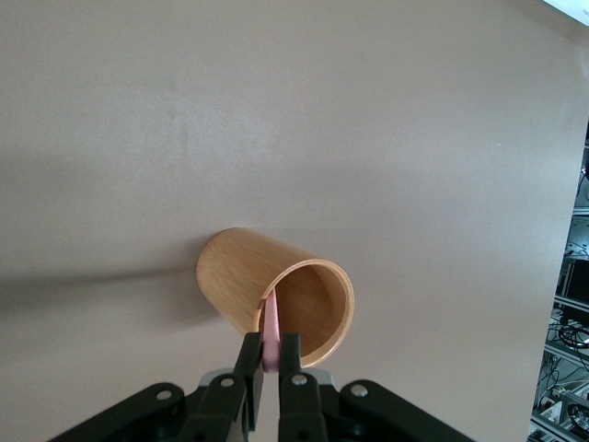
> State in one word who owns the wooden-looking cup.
Unknown
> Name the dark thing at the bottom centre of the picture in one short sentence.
It is a black robot gripper with two jaws.
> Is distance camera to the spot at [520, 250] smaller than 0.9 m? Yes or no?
yes
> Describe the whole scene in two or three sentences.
A black two-jaw gripper reaches in from the bottom of the picture toward a wood-coloured cylindrical cup lying on its side, with a thin pink piece in front of the cup's opening. The cup rests on a plain, pale grey-beige surface and casts a soft shadow to the left. Metal framing and tangled dark cables are visible along the right edge.
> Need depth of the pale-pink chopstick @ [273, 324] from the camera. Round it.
0.18 m
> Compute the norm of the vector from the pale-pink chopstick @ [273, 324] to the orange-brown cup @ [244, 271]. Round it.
0.08 m
